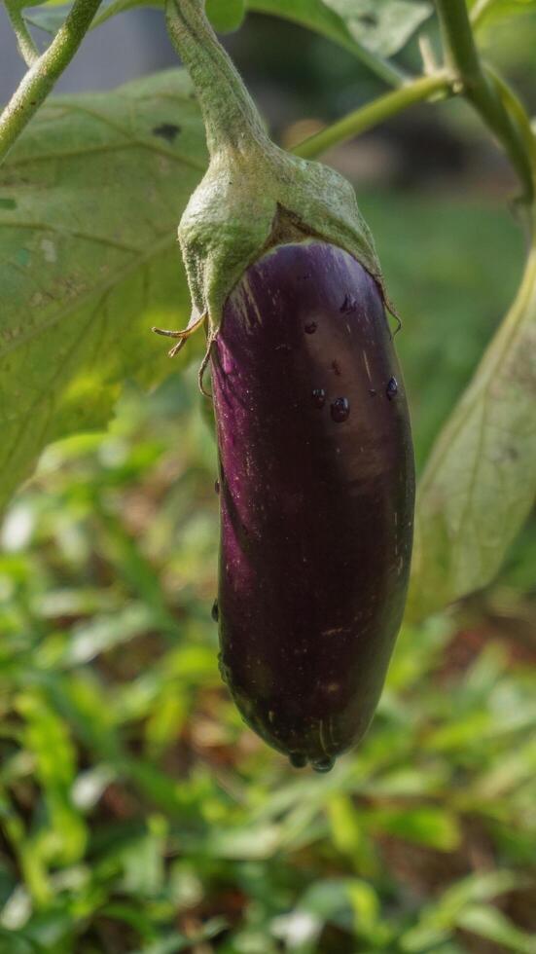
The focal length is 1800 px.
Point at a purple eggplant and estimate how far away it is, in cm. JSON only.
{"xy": [308, 496], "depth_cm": 44.2}
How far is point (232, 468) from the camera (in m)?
0.447
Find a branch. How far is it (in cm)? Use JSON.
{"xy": [375, 113], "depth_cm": 56.7}
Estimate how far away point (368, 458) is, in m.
0.443
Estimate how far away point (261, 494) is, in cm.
44.3
